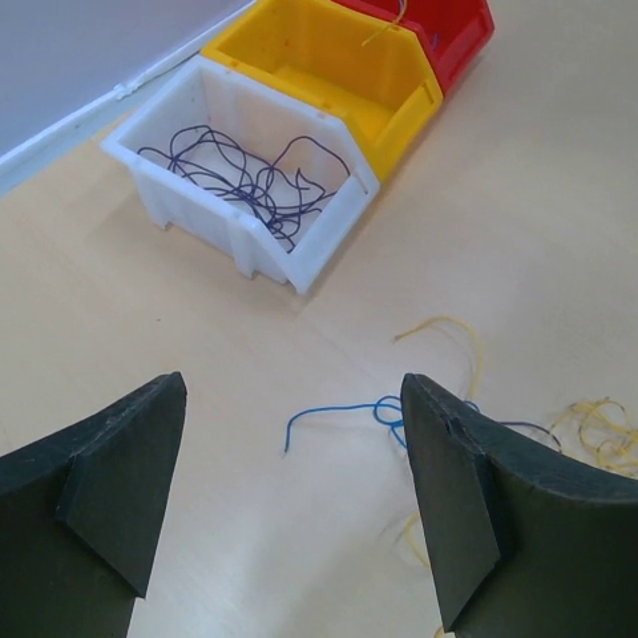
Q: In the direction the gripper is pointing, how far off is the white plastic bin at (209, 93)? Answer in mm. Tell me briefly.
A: The white plastic bin: 345 mm.
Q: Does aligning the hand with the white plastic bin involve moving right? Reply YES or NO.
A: NO
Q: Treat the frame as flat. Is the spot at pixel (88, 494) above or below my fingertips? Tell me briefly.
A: The spot at pixel (88, 494) appears below the fingertips in the frame.
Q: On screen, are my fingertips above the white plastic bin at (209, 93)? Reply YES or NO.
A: NO.
